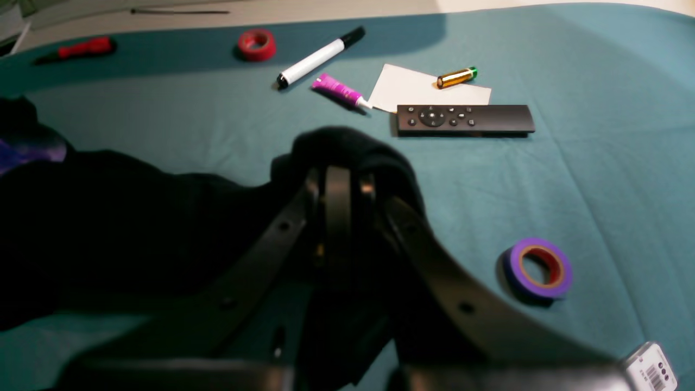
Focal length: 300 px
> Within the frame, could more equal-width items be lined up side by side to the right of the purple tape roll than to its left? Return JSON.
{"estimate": "no"}
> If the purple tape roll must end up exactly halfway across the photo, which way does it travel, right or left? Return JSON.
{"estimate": "left"}
